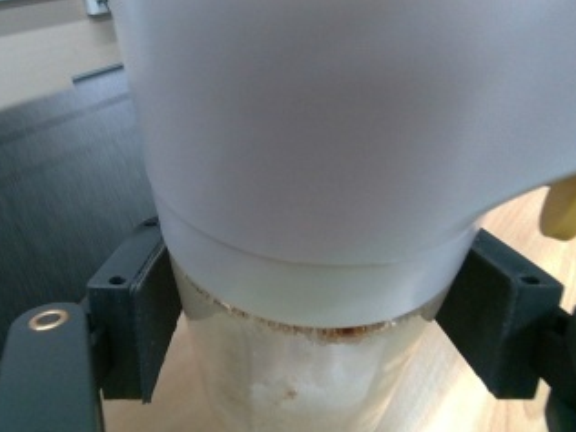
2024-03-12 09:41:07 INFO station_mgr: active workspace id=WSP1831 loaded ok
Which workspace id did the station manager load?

WSP1831

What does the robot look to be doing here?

Gripping a stained container

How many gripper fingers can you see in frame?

There are two gripper fingers in view.

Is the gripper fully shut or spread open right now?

Open, around the container

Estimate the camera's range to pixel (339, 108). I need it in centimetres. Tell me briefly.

Depth: 4.0 cm.

